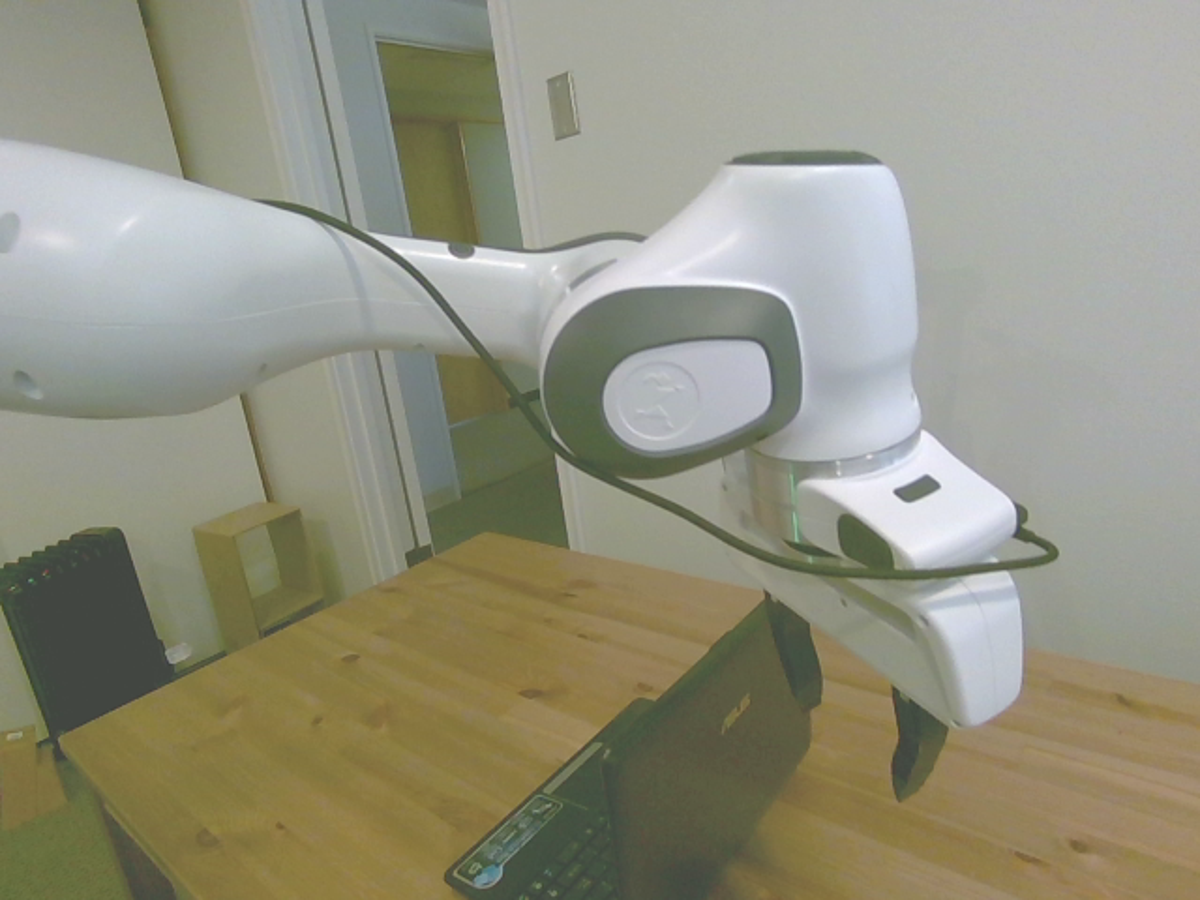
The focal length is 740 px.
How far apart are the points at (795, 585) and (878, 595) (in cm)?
6.7
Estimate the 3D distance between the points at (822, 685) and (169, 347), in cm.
41.6
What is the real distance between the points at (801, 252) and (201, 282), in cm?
23.7
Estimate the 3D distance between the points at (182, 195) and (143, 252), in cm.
3.2
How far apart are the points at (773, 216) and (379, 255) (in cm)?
19.9
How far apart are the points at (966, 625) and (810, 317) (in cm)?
14.2
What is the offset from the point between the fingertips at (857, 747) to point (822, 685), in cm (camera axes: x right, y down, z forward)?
-1.2, -2.8, 3.2
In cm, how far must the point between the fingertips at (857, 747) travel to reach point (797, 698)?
4.5
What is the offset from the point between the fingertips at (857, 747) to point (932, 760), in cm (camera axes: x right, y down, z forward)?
2.1, -1.5, -5.5
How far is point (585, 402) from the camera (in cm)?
29.7
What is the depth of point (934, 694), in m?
0.334
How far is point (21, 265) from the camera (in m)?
0.254
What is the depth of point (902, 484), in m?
0.325
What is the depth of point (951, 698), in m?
0.323
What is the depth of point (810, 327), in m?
0.304
